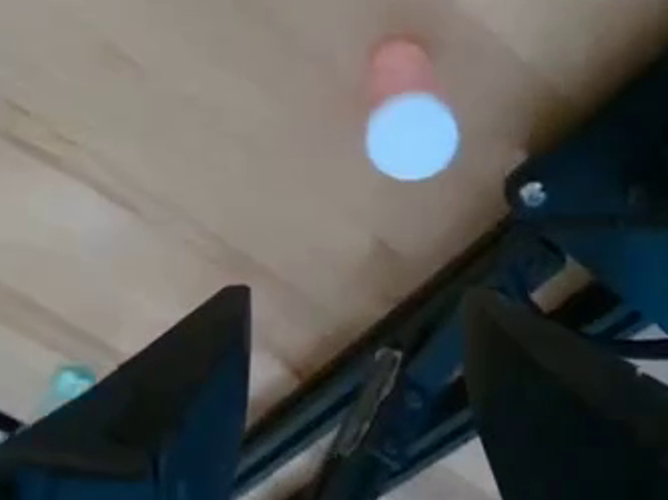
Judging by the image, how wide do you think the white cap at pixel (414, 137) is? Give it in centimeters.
Approx. 2.6 cm.
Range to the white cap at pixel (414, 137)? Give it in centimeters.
Approx. 18.6 cm.
